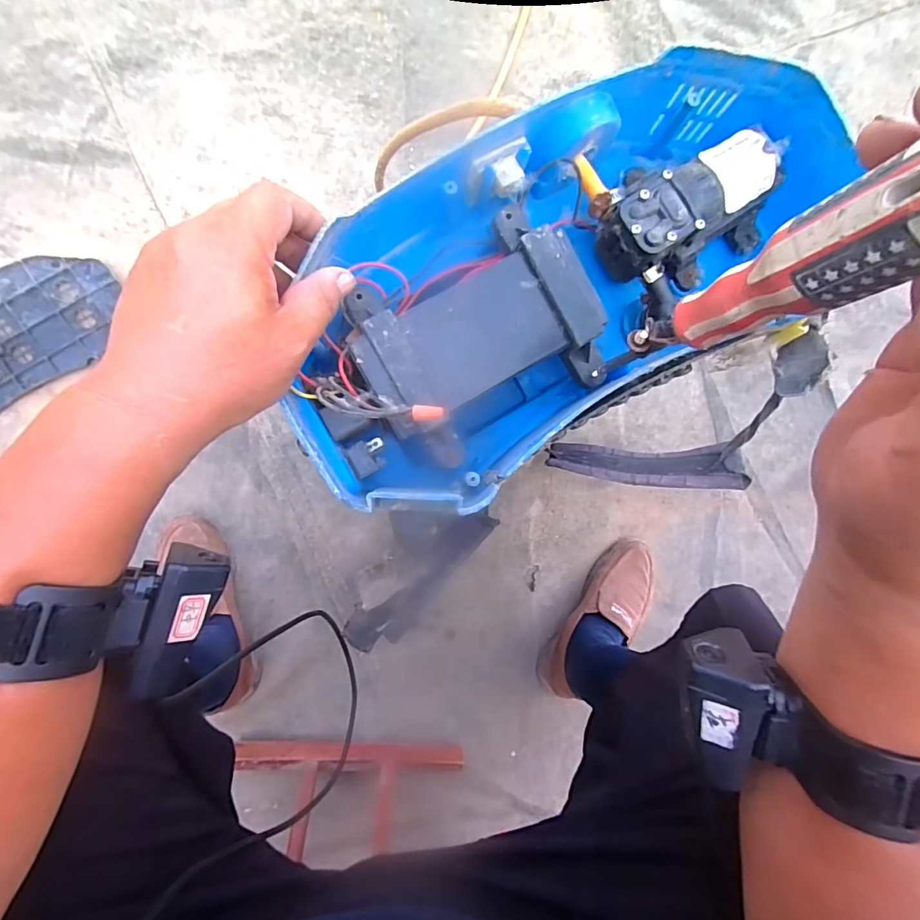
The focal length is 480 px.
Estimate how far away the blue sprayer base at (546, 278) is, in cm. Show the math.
Edges: (296, 439), (820, 80)
True span: about 41.4 cm
Apparent span = sqrt((820 - 296)^2 + (439 - 80)^2) = 635 px
Distance = focal length * true span / apparent span = 480 * 41.4 / 635 = 31.3 cm
